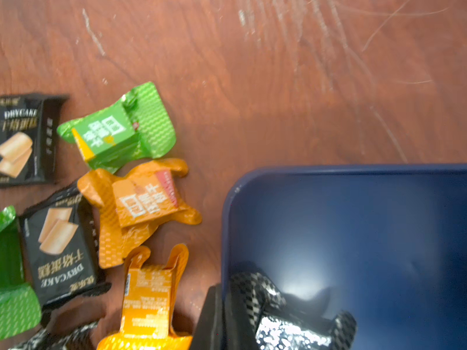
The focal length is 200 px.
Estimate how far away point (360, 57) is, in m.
0.19
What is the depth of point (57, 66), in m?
0.18
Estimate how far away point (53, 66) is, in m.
0.18
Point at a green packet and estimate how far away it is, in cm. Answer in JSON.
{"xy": [128, 131], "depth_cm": 15.7}
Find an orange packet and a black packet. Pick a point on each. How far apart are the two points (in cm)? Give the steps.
Orange packet: at (138, 201), depth ≈ 14.3 cm
Black packet: at (27, 114), depth ≈ 16.2 cm
Offset in the image plane ≈ 11.9 cm
Depth offset = 16.2 - 14.3 = 1.9 cm
Total distance = √(offset in the image plane² + depth offset²) = √(11.9² + 1.9²) = 12.1 cm
